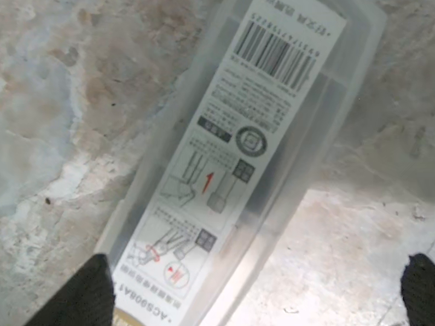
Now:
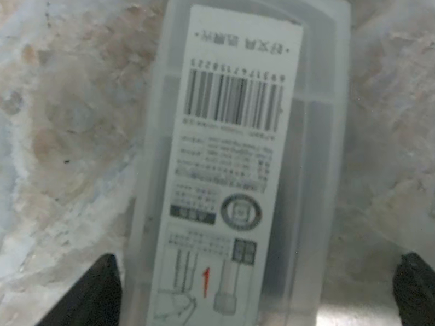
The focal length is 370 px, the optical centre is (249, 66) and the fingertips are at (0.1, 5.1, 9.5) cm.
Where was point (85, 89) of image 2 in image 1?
[128, 46]
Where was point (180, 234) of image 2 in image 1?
[200, 140]
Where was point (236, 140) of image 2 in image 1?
[266, 87]
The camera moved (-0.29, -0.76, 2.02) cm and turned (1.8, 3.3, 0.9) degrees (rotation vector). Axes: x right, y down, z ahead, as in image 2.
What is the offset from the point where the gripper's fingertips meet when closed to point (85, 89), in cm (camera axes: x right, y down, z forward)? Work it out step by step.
Same point in image 1: (128, 46)
Lens distortion: small, but non-square pixels can throw off triangulation
Depth by eye ~ 9.9 cm
Right of the camera = (x - centre x) * depth / focal length = (85 - 249) * 9.9 / 370 = -4.4 cm
Down from the camera = (y - centre y) * depth / focal length = (89 - 66) * 9.9 / 370 = 0.6 cm
Offset = (right, down, depth) - fingertips = (-4.4, 0.6, 9.9) - (0.1, 5.1, 9.5) = (-4.5, -4.5, 0.4) cm
Would closing now pinch that exact spot? no
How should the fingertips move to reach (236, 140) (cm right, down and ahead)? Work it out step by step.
Same point in image 1: (266, 87)
Lens distortion: small
Without the rotation = (266, 87) rotated by (-1.8, -3.3, -0.9) degrees = (245, 99)
Disparity in y = 99 - 140 = -41 px
Pixels from centre = 99 - 66 = 33 px
Depth = (focal length * move down - pixels from centre * move ahead) / disparity = (370 * (-0.76) - 33 * 2.02) / (-41) = (-281.2 - 66.66) / (-41) = -347.86 / (-41) = 8.5 cm
Right of the camera = (x - centre x) * depth / focal length = (236 - 249) * 8.5 / 370 = -0.3 cm
Down from the camera = (y - centre y) * depth / focal length = (140 - 66) * 8.5 / 370 = 1.7 cm
Offset = (right, down, depth) - fingertips = (-0.3, 1.7, 8.5) - (0.1, 5.1, 9.5) = (-0.4, -3.4, -1.0) cm
Would closing now pinch that exact spot? no
